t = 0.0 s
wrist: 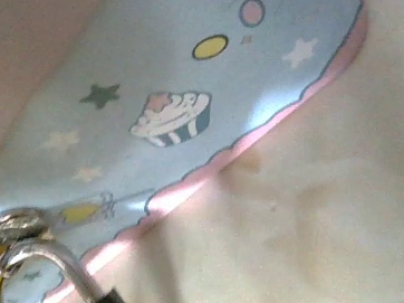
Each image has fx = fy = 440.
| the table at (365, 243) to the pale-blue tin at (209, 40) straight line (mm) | 49 |
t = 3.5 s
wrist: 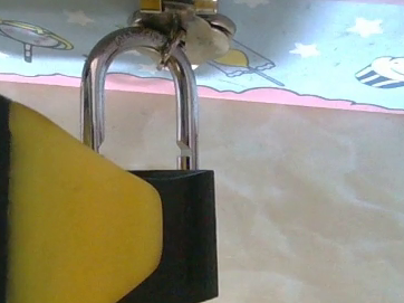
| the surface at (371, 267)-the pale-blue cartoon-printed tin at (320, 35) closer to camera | pale-blue cartoon-printed tin at (320, 35) |
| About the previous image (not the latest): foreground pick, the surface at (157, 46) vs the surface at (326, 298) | surface at (157, 46) |
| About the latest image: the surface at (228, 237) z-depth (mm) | 131 |
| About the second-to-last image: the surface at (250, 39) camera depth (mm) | 80 |
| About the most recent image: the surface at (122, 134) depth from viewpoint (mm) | 139 |
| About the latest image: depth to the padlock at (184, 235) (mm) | 86 |
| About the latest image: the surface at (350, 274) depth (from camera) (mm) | 127 |
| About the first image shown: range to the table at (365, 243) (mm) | 89 |
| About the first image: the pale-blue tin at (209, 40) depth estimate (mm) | 76 |
